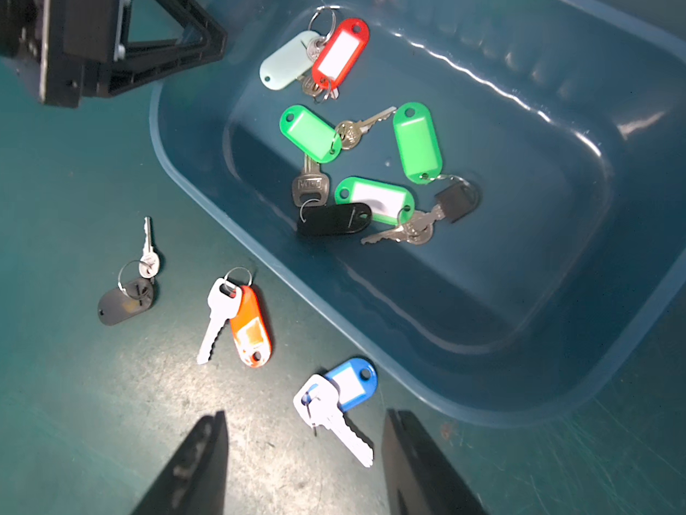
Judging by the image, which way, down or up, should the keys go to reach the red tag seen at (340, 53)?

up

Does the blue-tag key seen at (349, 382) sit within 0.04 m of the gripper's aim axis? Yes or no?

no

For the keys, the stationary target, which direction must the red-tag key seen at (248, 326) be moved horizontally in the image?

right

